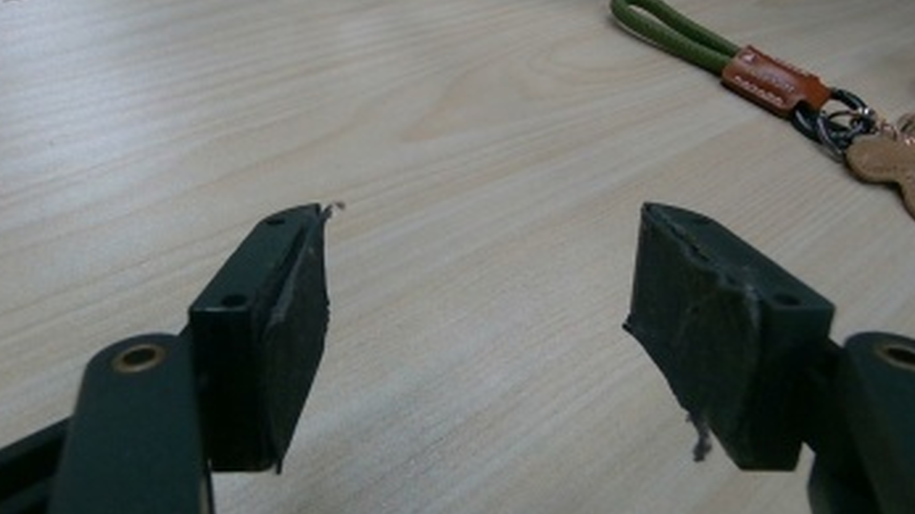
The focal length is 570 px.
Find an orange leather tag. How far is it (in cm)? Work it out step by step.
Pixel: (763, 77)
Edges: (729, 64), (822, 107)
Apparent span = √((822 - 729)² + (107 - 64)²) = 102 px
Real span ≈ 4.0 cm
Depth = focal length · real span / apparent span = 570 · 4.0 / 102 = 22.4 cm
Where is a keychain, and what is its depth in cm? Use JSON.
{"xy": [913, 154], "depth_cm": 21.3}
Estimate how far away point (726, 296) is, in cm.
7.3
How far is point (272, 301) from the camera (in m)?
0.07
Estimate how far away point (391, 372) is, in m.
0.14
